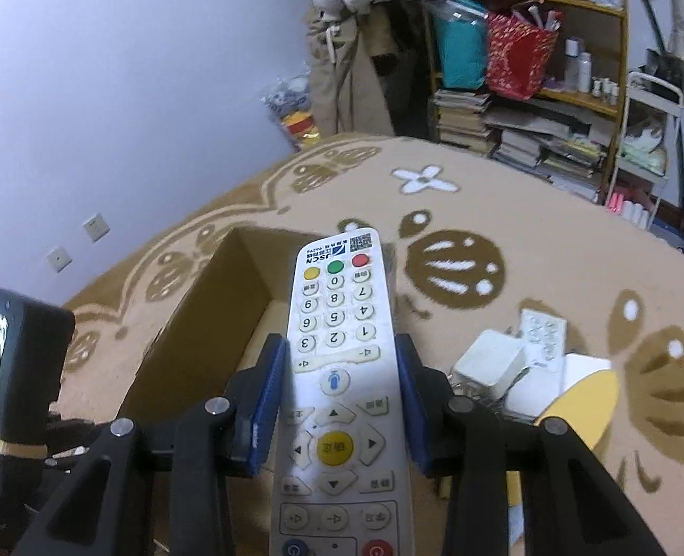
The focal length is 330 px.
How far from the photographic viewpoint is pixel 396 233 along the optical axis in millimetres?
392

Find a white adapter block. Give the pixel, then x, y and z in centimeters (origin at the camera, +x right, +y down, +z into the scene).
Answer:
[490, 366], at (11.9, 7.2, 23.8)

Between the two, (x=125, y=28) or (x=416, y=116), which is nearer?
(x=125, y=28)

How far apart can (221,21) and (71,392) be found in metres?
1.281

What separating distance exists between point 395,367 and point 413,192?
1.273 ft

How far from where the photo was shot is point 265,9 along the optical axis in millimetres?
968

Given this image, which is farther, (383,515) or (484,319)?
(484,319)

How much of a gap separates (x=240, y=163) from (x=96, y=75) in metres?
0.719

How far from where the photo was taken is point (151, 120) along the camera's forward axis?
946 millimetres

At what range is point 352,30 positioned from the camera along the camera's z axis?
0.897 metres

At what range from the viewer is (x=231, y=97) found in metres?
1.098

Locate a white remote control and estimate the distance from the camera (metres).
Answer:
(336, 384), 0.104 metres

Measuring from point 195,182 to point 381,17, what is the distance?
959 mm

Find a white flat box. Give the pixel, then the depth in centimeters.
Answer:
(543, 331), 26.2 centimeters

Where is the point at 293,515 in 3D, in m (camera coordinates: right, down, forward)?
(-0.014, 0.071, 0.078)

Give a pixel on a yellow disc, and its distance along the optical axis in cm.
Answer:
[578,406], 19.6 cm

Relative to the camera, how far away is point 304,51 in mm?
1174

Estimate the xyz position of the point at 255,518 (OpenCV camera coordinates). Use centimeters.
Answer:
(-6.7, 19.3, 20.3)

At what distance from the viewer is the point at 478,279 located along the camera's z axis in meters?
0.327

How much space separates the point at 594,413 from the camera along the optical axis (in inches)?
7.33
